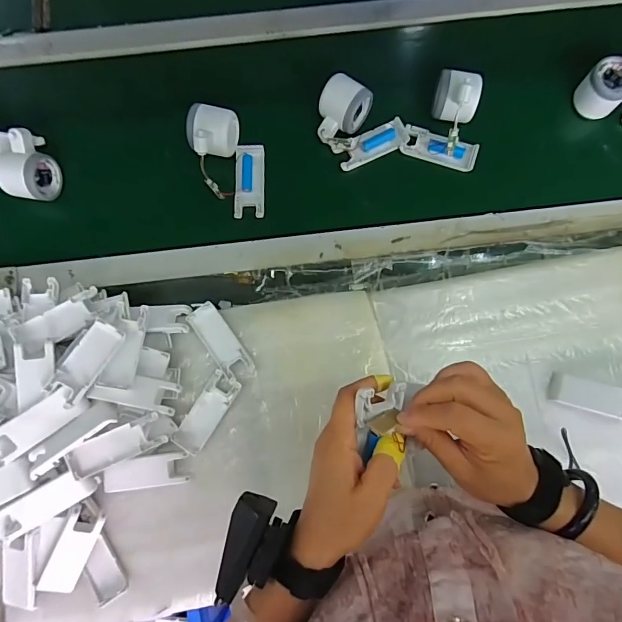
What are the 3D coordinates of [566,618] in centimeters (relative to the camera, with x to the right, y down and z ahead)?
(15.0, 18.0, 22.3)

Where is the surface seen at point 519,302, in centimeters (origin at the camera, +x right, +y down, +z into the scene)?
(27.7, -1.0, 53.4)

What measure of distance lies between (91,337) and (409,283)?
1.306 feet

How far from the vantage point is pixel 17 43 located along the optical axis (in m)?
0.638

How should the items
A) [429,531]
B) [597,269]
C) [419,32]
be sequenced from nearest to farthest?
1. [429,531]
2. [597,269]
3. [419,32]

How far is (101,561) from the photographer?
1.588 feet

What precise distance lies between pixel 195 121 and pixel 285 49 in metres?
0.191

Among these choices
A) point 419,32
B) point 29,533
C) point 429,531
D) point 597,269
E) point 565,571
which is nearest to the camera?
point 565,571

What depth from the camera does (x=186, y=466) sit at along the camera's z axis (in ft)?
1.683

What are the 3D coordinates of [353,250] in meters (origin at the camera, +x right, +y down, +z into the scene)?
(0.059, -0.080, 0.560)

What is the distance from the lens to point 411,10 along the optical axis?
24.63 inches

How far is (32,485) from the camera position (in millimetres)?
467

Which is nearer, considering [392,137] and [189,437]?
[189,437]

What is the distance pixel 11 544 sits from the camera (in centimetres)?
46.9

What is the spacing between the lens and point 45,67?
634 mm

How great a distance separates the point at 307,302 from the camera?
21.20 inches

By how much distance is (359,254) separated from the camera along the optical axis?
21.99 inches

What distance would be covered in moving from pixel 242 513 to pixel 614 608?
0.237 metres

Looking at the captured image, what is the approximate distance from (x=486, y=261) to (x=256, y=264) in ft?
1.011

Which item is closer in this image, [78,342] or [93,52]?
[78,342]

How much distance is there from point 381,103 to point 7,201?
0.546 m

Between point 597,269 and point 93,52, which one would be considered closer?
point 597,269

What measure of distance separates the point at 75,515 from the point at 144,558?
0.320 feet
